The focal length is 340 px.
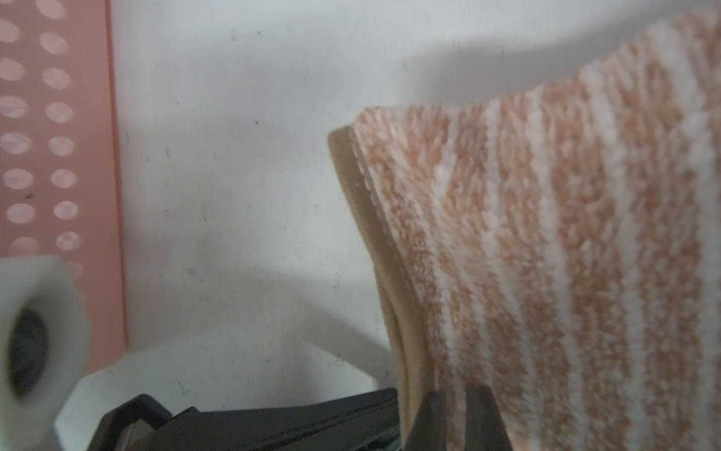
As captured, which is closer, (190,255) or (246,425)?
(246,425)

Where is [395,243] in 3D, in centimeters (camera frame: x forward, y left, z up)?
(10.7, -1.2, -0.5)

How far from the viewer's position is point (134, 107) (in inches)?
7.85

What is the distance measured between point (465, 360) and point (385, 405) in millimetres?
39

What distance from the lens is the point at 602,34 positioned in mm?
80

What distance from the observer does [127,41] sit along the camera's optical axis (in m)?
0.194

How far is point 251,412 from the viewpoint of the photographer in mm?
124

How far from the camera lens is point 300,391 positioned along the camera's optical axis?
163 mm

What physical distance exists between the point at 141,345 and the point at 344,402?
152mm

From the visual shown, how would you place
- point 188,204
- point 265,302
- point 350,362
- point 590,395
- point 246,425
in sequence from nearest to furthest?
point 590,395 → point 246,425 → point 350,362 → point 265,302 → point 188,204

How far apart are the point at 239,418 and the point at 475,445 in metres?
0.084

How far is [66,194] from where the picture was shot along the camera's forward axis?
187mm

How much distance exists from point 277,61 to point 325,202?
0.059 meters

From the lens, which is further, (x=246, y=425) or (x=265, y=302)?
(x=265, y=302)

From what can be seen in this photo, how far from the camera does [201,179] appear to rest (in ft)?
0.588

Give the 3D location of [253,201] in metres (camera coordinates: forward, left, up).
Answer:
(0.162, 0.046, 0.010)

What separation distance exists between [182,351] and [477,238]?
0.181 meters

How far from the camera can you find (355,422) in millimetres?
123

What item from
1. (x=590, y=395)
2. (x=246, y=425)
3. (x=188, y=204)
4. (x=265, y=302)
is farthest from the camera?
(x=188, y=204)

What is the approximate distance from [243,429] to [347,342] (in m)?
0.044

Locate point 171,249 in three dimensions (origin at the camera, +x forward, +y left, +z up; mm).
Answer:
(199, 96, -11)

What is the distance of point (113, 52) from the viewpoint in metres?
0.200

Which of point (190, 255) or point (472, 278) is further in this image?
point (190, 255)
